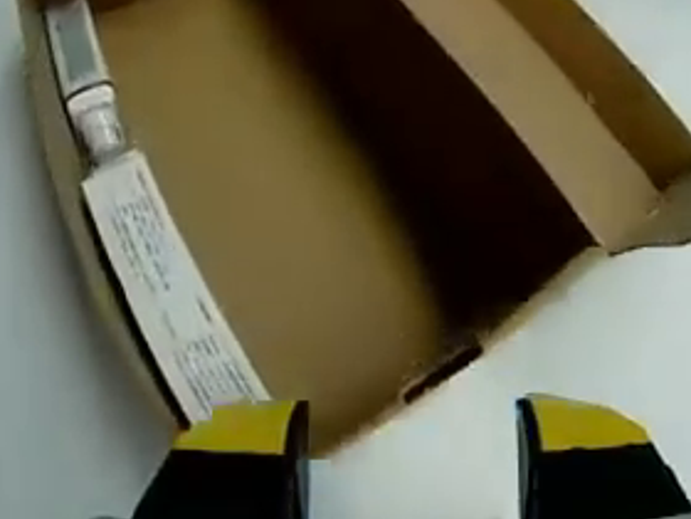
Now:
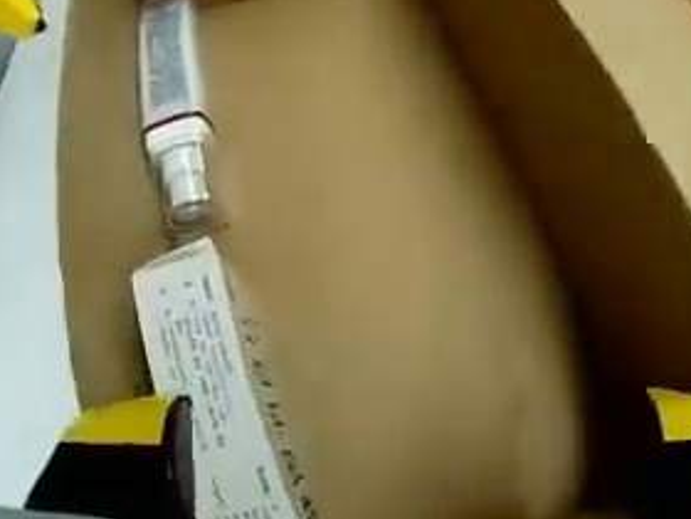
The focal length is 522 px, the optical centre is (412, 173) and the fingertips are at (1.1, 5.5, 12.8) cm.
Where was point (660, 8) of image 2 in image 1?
out of view
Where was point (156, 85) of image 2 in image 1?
[69, 63]
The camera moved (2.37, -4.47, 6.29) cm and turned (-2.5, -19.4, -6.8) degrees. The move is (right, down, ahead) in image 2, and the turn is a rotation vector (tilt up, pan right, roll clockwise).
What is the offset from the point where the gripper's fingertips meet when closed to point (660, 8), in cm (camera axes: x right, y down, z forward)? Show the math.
Same point in image 1: out of view, so can't triangulate
Depth by eye ≈ 20.0 cm
Right of the camera ≈ 10.7 cm
Down from the camera ≈ -7.1 cm
From the fingertips = (right, down, depth) − fingertips = (10.7, -7.1, 20.0) − (1.1, 5.5, 12.8) = (9.6, -12.6, 7.2) cm
Would closing now pinch that exact spot? no
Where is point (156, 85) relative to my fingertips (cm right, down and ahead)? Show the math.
Same point in image 1: (69, 63)
Lens distortion: too large to triangulate
Depth by eye ≈ 20.2 cm
Right of the camera ≈ -10.9 cm
Down from the camera ≈ -3.8 cm
From the fingertips = (right, down, depth) − fingertips = (-10.9, -3.8, 20.2) − (1.1, 5.5, 12.8) = (-12.0, -9.3, 7.4) cm
Would closing now pinch that exact spot? no
